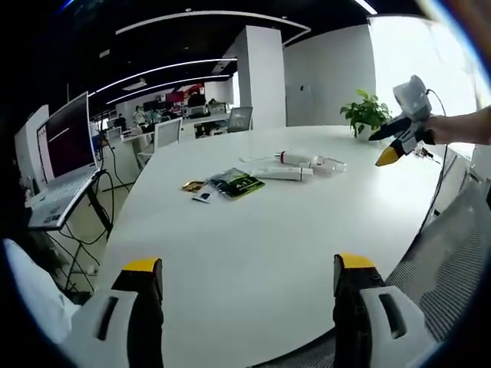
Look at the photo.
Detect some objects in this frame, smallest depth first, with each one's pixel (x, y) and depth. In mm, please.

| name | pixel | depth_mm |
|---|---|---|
| white tube | [285, 173] | 462 |
| white tube | [291, 157] | 548 |
| green potted plant | [365, 117] | 757 |
| gray mesh chair | [166, 133] | 1594 |
| white office chair | [167, 133] | 1601 |
| gray mesh chair | [240, 118] | 2189 |
| white office chair | [199, 110] | 3340 |

